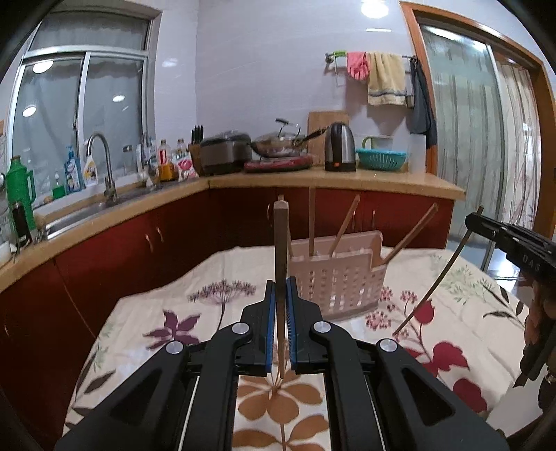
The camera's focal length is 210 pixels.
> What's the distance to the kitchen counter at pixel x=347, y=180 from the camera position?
roughly 739 millimeters
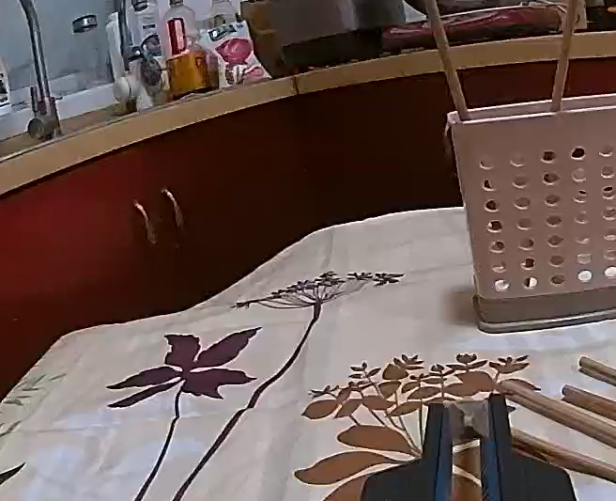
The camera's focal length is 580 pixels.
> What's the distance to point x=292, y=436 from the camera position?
roughly 327 millimeters
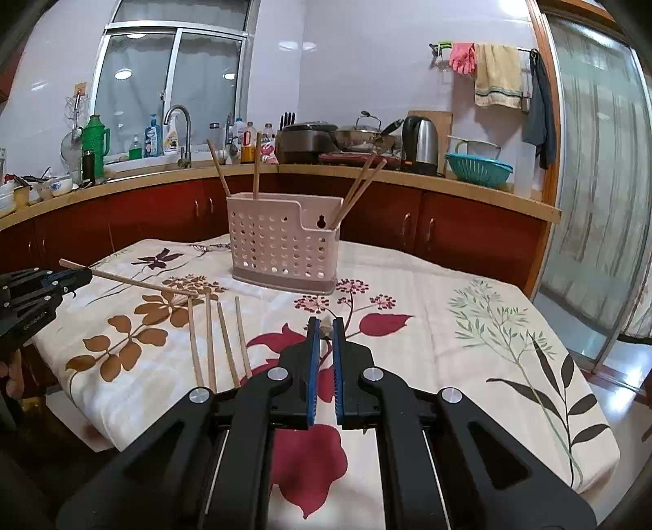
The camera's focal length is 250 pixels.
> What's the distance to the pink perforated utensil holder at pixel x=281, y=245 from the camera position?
roughly 382 millimeters
